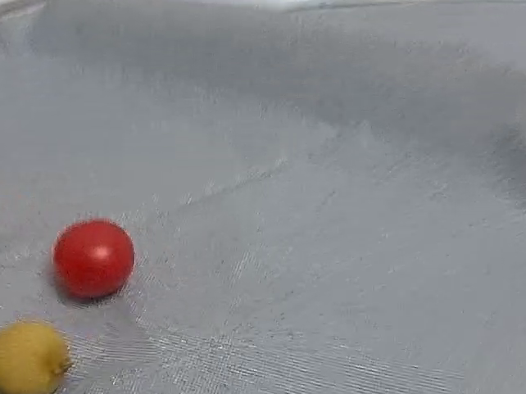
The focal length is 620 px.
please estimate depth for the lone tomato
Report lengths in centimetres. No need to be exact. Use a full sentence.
Along the camera's viewing axis, the lone tomato is 21cm out.
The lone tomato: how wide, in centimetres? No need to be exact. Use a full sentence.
Edge to edge, the lone tomato spans 3cm.
